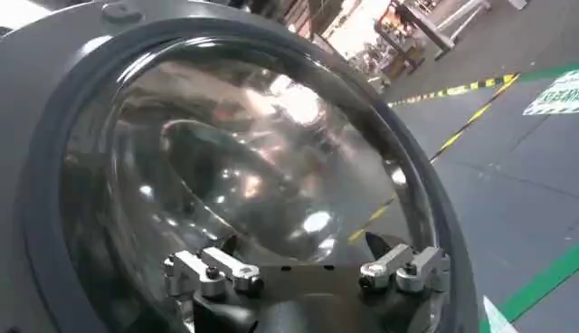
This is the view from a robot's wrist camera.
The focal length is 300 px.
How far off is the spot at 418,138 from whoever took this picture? About 204.8 cm.
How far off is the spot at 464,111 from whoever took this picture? About 168.9 cm.
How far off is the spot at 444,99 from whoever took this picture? About 218.6 cm.
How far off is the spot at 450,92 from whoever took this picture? About 221.4 cm.
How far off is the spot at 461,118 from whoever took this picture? About 166.0 cm.
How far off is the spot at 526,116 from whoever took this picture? About 113.0 cm.
